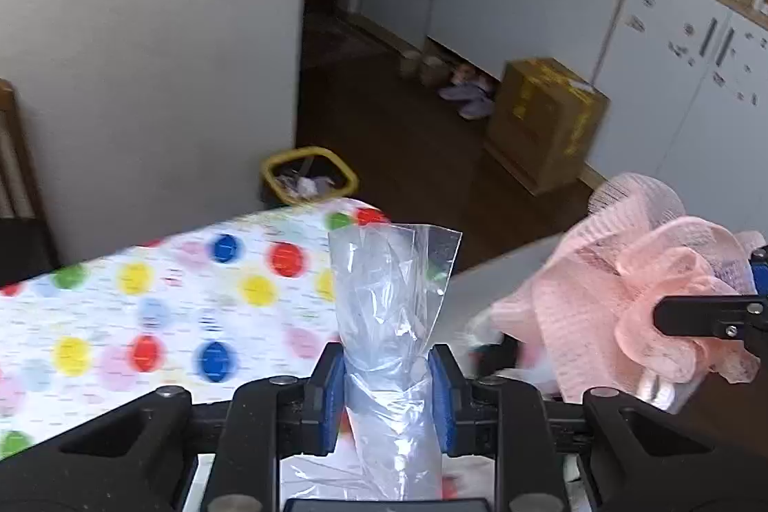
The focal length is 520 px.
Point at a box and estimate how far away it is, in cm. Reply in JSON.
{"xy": [546, 116], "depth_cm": 172.1}
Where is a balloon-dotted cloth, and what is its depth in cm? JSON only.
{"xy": [213, 309], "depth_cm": 49.6}
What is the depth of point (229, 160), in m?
1.339
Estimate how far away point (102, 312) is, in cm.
46.7
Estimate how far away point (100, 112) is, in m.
1.014
